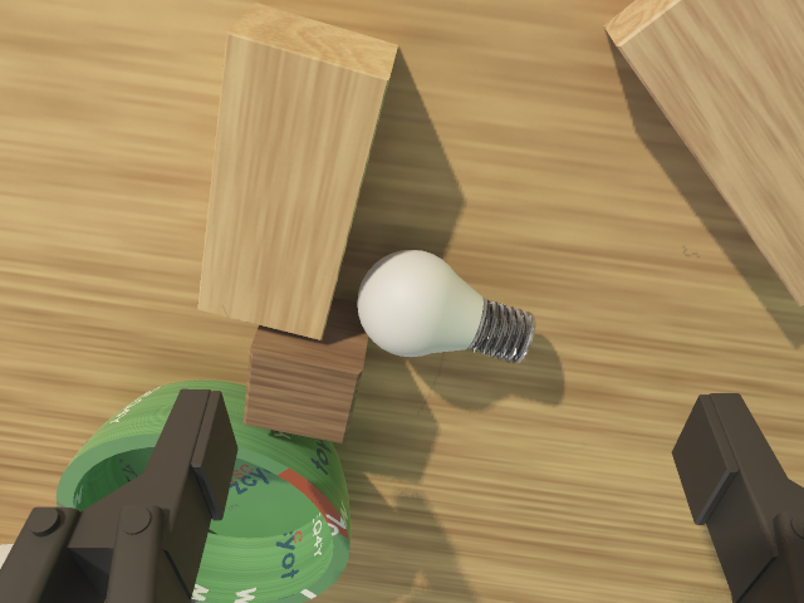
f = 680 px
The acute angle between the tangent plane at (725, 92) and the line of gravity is 90°.
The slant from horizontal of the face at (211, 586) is 84°.
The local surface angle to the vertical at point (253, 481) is 90°.
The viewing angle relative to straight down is 37°.
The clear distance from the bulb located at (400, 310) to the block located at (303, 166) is 6 mm.
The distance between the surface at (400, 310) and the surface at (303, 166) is 39 mm.
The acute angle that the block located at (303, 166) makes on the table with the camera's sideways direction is 75°.
